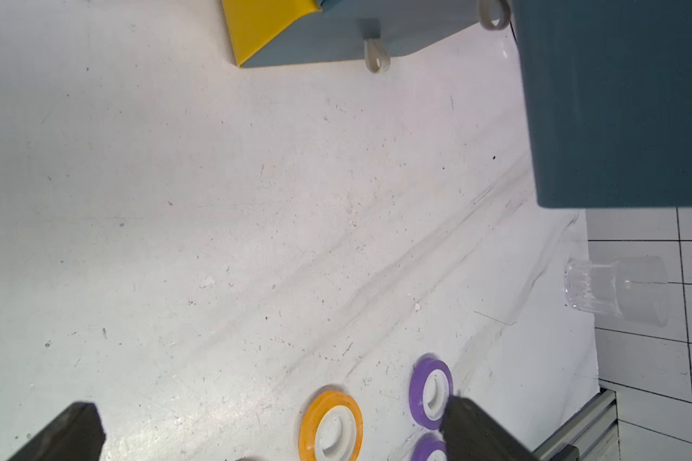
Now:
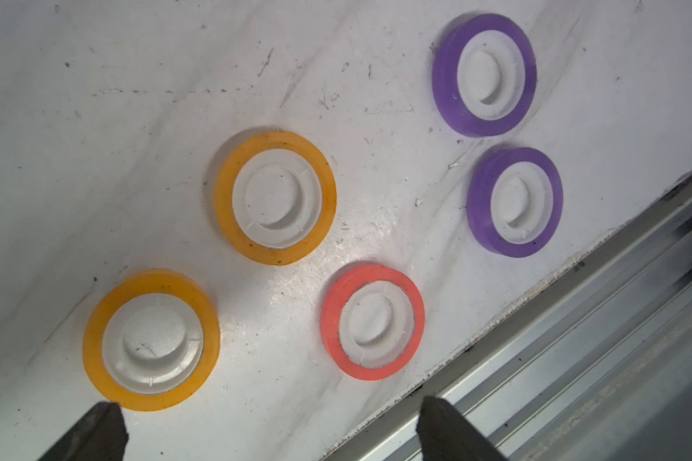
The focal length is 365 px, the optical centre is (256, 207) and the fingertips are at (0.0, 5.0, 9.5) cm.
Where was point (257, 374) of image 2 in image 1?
out of view
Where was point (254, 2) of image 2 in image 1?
[352, 315]
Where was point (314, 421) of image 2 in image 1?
out of view
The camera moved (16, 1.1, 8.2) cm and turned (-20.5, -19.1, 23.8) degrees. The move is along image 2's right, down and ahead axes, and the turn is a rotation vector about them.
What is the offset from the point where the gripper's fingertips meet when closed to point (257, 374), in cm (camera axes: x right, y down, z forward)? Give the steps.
Match in image 1: out of view, so can't triangulate
Depth ≈ 16.7 cm
Right of the camera ≈ 0.0 cm
Down from the camera ≈ 7.2 cm
Offset = (right, down, depth) − fingertips = (0.0, 7.2, 16.7) − (0.0, 5.0, 9.5) = (0.0, 2.2, 7.2) cm
If I closed now, would that point be between the fingertips? no
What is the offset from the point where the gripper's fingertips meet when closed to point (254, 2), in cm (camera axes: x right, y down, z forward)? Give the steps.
Match in image 1: (352, 315)
Lens distortion: small
Without the rotation = (352, 315) rotated by (20.5, 19.1, -23.8) degrees = (509, 108)
Disparity in x = 509 − 254 = 255 px
Pixels from centre = 509 − 256 = 253 px
Depth = (focal length × move right − pixels from centre × move ahead) / disparity = (365 × 16 − 253 × 8.2) / 255 = (5840 − 2074.6) / 255 = 3765.4 / 255 = 14.8 cm
Right of the camera ≈ -0.1 cm
Down from the camera ≈ -7.8 cm
Offset = (right, down, depth) − fingertips = (-0.1, -7.8, 14.8) − (0.0, 5.0, 9.5) = (-0.1, -12.8, 5.3) cm
If I closed now, would that point be between the fingertips? no
